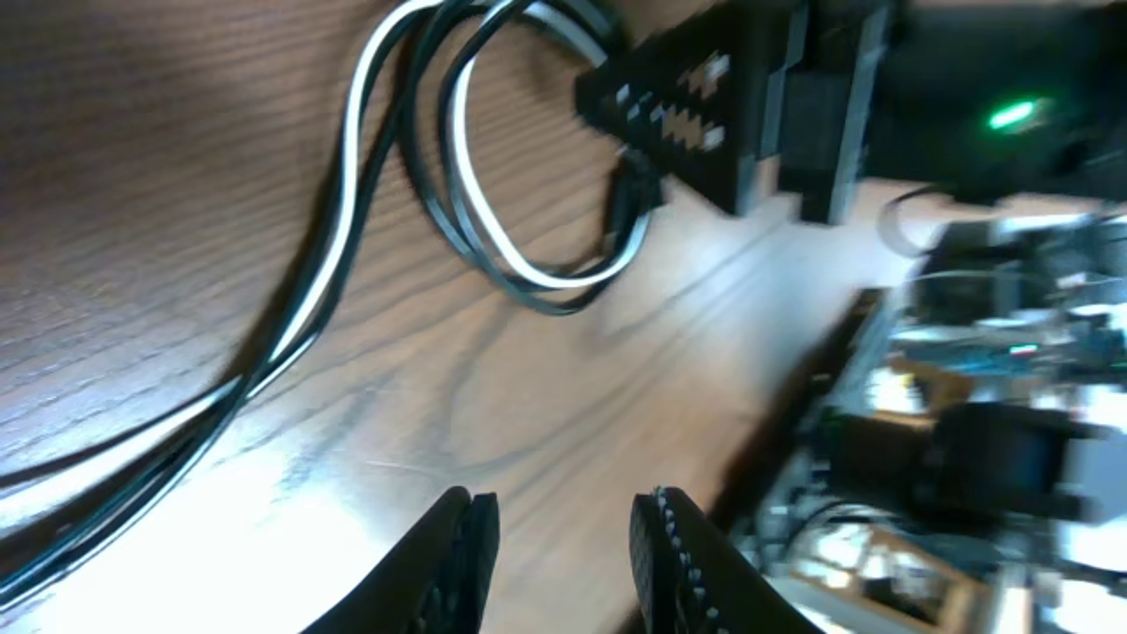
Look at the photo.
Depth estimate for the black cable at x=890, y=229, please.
59.4 centimetres, roughly.

